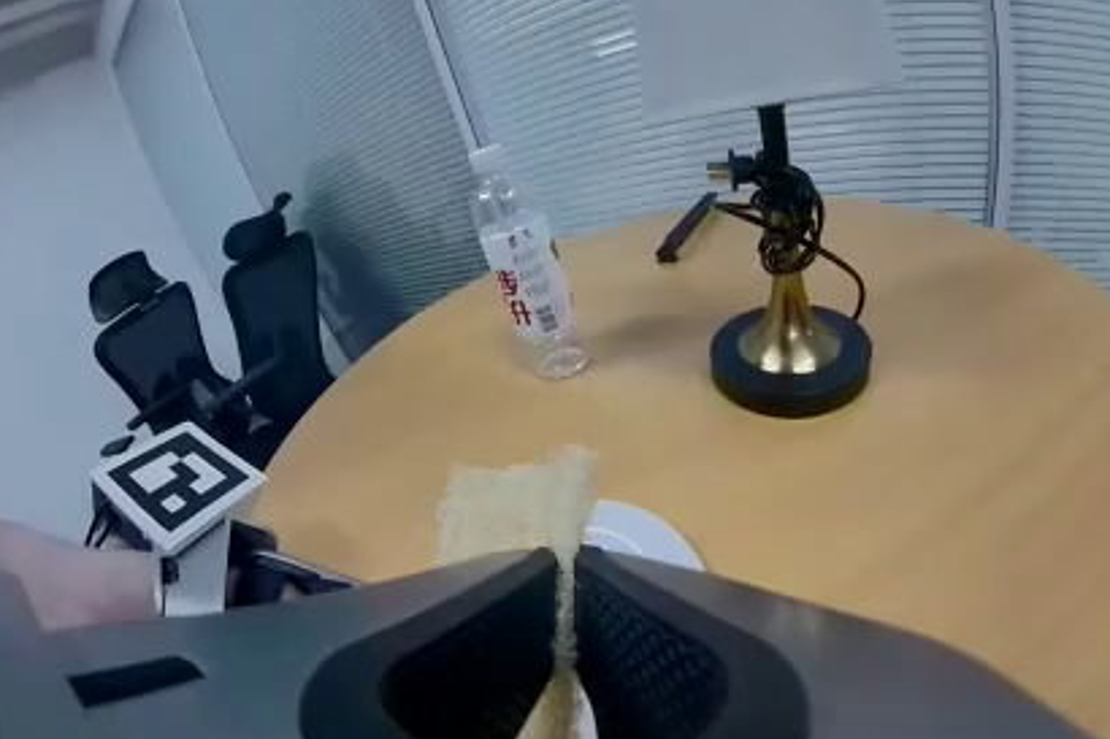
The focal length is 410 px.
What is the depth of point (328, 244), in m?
1.37
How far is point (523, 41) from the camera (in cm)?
74.7
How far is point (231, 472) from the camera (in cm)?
16.3
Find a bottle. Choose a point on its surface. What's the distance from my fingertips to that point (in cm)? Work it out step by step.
Where the fingertips would meet: pixel (551, 543), depth ≈ 10.7 cm
Bottle: pixel (518, 250), depth ≈ 34.1 cm
Forward = object depth - fingertip depth = 34.1 - 10.7 = 23.4 cm
Right of the fingertips ≈ -4.3 cm
Down from the fingertips ≈ -13.9 cm
Straight-line distance = √(forward² + right² + down²) = √(23.4² + (-4.3)² + (-13.9)²) = 27.6 cm
